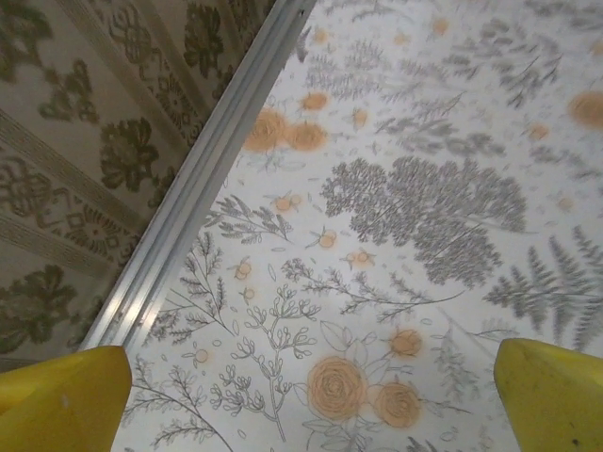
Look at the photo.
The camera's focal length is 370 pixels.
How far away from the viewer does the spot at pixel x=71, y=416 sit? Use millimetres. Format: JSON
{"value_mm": 73}

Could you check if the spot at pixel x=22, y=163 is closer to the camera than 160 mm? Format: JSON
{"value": false}

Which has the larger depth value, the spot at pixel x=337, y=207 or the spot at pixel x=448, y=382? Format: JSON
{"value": "spot at pixel x=337, y=207"}

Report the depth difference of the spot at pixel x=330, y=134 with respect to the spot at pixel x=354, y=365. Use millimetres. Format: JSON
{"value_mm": 73}

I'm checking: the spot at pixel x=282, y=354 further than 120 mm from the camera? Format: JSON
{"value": true}

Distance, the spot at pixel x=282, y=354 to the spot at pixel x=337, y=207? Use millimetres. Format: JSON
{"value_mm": 119}

